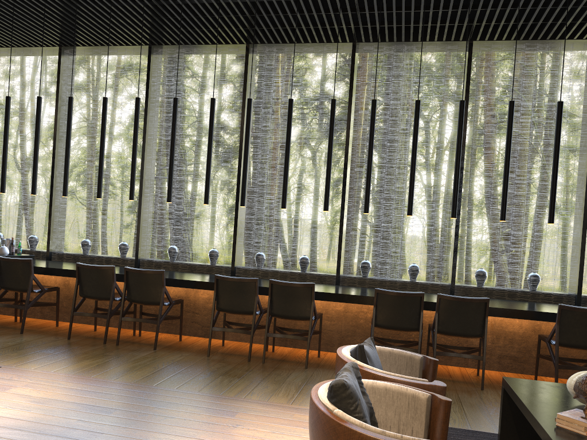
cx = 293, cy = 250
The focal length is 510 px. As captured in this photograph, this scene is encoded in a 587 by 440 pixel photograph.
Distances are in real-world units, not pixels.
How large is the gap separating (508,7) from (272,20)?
296 cm

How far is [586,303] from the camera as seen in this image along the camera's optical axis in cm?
630

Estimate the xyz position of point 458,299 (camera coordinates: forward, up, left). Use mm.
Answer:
(4608, -448, -1502)

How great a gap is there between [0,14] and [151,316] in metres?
4.62

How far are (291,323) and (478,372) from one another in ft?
6.69

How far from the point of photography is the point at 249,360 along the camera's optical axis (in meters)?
5.00

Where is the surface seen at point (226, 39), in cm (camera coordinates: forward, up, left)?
(717, 297, 94)

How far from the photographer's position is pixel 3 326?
586cm

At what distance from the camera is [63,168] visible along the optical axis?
799cm

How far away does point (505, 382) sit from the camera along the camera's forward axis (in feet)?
9.30

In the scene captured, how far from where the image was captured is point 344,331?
5.66 metres

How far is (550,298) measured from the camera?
6389 millimetres

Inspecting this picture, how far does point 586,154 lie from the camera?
20.6ft

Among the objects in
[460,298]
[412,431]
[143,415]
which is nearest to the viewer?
[412,431]

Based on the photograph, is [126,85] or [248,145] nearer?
[248,145]

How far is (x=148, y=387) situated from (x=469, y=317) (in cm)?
288

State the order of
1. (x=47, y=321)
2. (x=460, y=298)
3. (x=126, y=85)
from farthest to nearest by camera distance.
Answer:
(x=126, y=85) > (x=47, y=321) > (x=460, y=298)

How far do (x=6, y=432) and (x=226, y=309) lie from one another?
2.50 m

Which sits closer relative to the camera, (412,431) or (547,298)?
(412,431)

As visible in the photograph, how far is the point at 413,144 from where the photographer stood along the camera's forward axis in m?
5.52

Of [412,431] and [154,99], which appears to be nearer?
[412,431]

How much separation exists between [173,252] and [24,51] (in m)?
4.01

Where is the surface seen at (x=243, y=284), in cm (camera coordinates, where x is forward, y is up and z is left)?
(508, -34, 50)
